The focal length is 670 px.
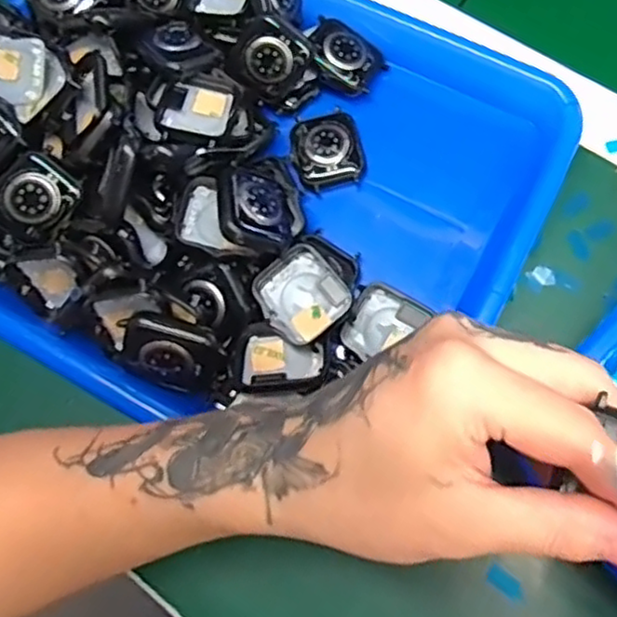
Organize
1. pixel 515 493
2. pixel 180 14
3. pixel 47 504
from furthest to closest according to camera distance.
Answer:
1. pixel 180 14
2. pixel 47 504
3. pixel 515 493

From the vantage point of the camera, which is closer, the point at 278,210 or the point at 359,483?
the point at 359,483

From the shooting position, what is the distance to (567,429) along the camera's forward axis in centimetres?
19.8

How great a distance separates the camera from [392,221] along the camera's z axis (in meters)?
0.353

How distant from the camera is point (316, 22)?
0.367m

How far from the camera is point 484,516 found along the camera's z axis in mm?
213

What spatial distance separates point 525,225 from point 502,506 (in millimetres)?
154

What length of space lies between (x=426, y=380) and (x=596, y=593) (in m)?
0.175

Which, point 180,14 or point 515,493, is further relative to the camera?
point 180,14

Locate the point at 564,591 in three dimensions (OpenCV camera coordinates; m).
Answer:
(0.115, 0.121, 0.309)

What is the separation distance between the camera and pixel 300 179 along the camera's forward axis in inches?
14.10

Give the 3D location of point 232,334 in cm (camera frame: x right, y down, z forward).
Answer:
(-3.4, 0.9, 33.5)

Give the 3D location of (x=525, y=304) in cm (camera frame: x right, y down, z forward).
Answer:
(11.2, -0.4, 33.5)

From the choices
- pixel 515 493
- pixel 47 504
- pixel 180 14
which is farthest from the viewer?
pixel 180 14

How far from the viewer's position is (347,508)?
0.228 m

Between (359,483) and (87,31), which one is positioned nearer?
(359,483)

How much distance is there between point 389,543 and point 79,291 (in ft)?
0.596

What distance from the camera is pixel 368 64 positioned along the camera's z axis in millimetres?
362

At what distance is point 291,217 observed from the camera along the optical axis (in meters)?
0.332

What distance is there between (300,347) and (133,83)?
164 millimetres

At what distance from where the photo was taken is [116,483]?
0.863 ft

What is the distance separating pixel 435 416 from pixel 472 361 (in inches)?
0.76

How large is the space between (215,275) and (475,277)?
5.08 inches
